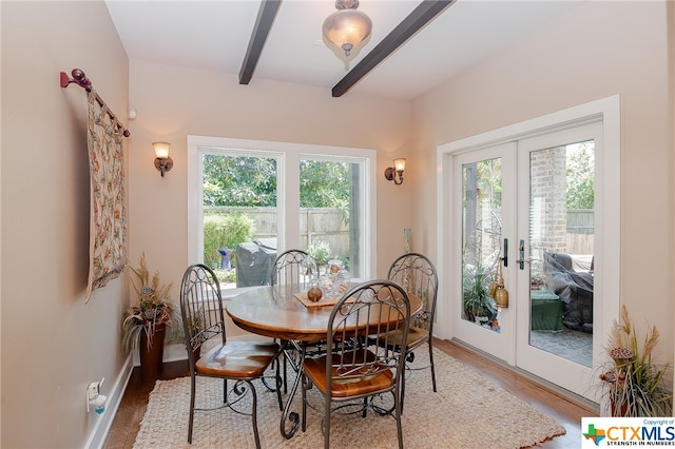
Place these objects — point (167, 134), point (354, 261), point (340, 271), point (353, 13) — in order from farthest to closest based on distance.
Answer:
point (354, 261), point (167, 134), point (340, 271), point (353, 13)

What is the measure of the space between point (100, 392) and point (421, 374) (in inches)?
91.2

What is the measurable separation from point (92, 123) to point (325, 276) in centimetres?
169

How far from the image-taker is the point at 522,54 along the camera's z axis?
9.17 feet

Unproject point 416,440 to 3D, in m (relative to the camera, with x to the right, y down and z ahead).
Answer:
(0.47, 1.30, 2.05)

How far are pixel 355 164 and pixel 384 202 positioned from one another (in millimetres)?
572

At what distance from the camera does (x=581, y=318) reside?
2.54 meters

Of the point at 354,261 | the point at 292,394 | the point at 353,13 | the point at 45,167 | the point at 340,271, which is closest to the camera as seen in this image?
the point at 45,167

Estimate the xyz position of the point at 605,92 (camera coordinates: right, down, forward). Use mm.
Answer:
(1751, -863, 2223)

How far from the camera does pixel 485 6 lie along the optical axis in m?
2.34

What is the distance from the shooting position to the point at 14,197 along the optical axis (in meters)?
1.15

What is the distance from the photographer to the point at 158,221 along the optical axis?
3.20 metres

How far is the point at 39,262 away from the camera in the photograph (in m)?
1.32

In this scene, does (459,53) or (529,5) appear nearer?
(529,5)

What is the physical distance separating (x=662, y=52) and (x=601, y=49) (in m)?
0.37

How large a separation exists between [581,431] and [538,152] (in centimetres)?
203

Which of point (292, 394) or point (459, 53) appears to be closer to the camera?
point (292, 394)

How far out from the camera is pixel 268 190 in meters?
3.70

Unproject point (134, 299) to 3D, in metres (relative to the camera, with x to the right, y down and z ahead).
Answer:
(-1.87, 0.69, 3.14)

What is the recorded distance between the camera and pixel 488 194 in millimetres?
3336

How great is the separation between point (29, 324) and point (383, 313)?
66.9 inches

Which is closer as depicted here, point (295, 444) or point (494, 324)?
point (295, 444)

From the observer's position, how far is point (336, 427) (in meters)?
2.16
